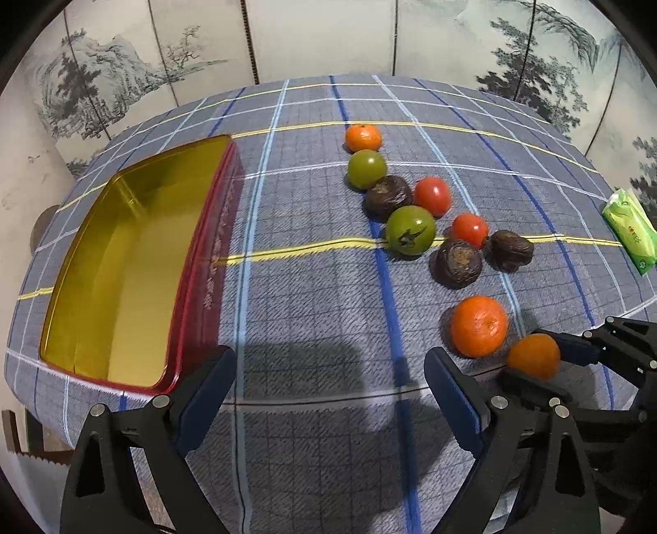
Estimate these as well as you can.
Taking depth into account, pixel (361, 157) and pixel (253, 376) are 0.19 meters apart.
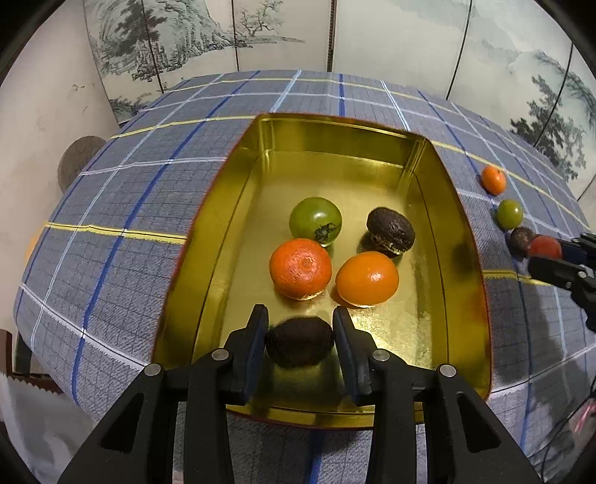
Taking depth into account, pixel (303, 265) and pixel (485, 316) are 0.11 meters apart.
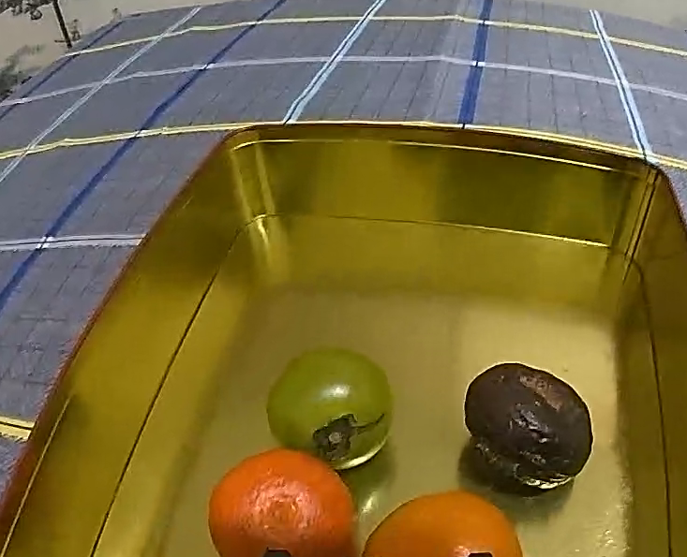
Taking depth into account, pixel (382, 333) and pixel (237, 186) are 0.09 meters apart.
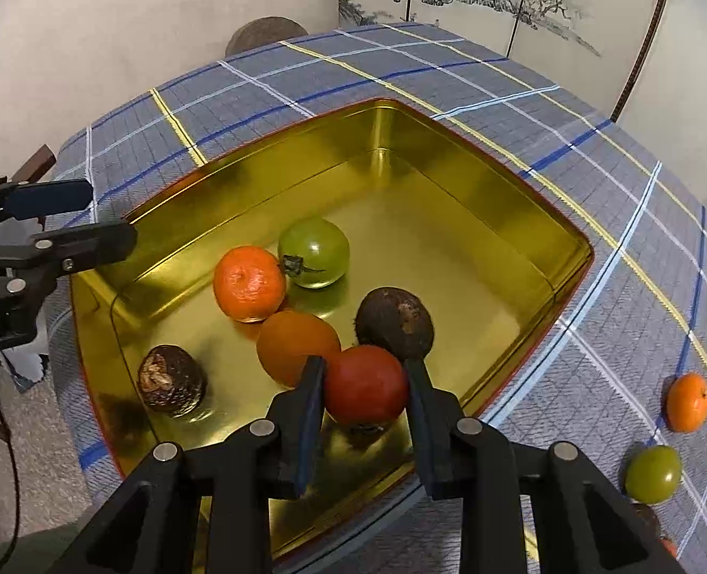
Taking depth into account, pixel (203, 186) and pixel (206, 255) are 0.04 meters apart.
